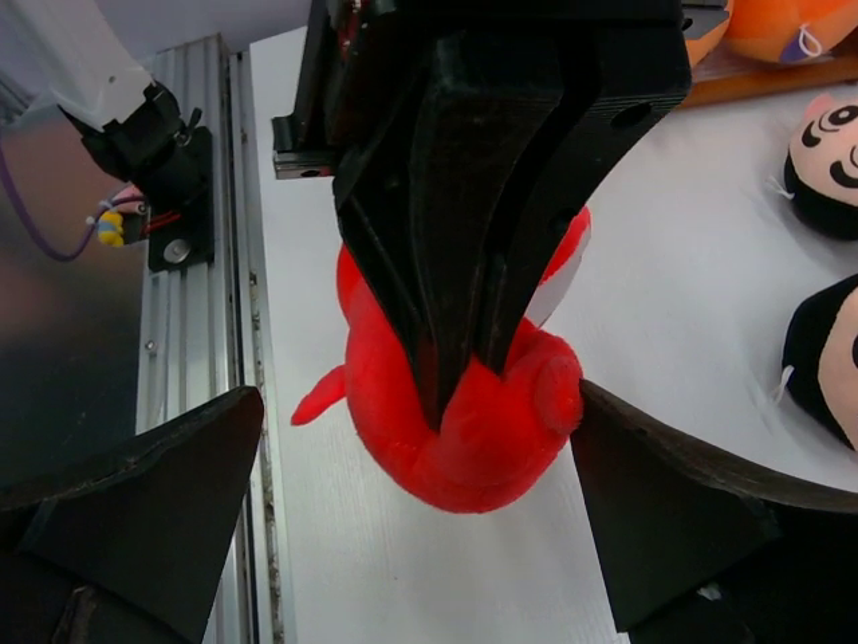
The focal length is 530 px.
| closer object to fingertips the plush toy seen at (821, 171) vs the bright red stuffed toy seen at (507, 423) | the bright red stuffed toy |
